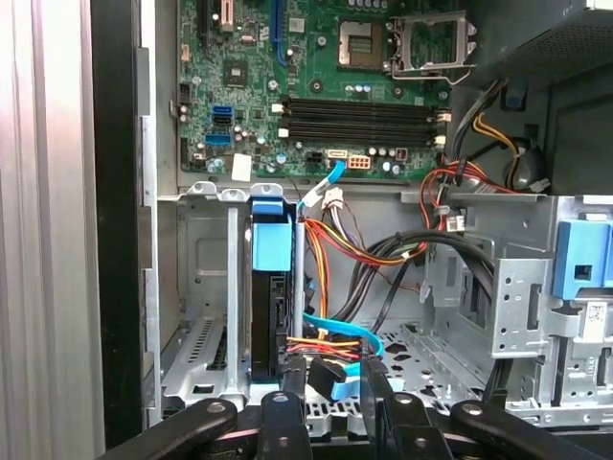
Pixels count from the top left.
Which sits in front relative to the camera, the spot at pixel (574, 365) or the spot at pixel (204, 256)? The spot at pixel (574, 365).
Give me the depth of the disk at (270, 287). 22.2 centimetres.
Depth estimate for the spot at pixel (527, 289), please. 22.8 centimetres.
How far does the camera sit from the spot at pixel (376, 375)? 13.2 centimetres.
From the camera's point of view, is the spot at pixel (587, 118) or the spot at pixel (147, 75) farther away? The spot at pixel (587, 118).
